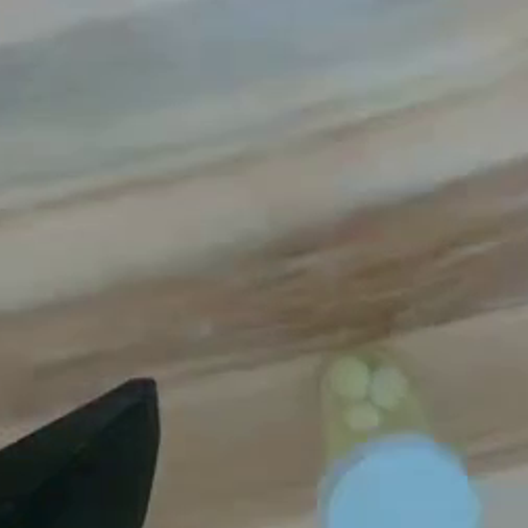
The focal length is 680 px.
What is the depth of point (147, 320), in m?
0.166
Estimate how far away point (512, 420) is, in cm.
17.6
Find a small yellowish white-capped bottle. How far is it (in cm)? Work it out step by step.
Location: (399, 504)
Edges: (328, 469), (462, 469)
Size in pixels = 462 − 328 = 134 px
True size ≈ 2.2 cm
Depth = focal length × true size ÷ size in pixels = 680 × 2.2 ÷ 134 = 11.2 cm
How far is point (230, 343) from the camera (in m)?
0.168
